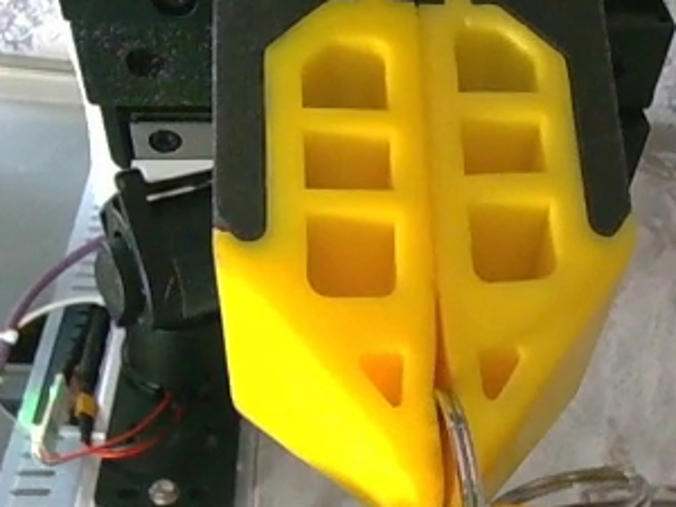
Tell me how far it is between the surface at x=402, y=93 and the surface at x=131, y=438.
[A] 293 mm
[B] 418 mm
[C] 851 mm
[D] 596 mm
[B] 418 mm

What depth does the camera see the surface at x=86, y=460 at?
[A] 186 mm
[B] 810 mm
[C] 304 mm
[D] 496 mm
[D] 496 mm

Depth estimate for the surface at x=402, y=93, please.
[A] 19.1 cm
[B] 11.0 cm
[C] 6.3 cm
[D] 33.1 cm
[B] 11.0 cm

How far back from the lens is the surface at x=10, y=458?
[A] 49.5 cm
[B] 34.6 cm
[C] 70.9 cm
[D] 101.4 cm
[A] 49.5 cm

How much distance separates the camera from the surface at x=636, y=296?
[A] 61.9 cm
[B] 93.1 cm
[A] 61.9 cm

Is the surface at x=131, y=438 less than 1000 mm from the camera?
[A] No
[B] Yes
[B] Yes

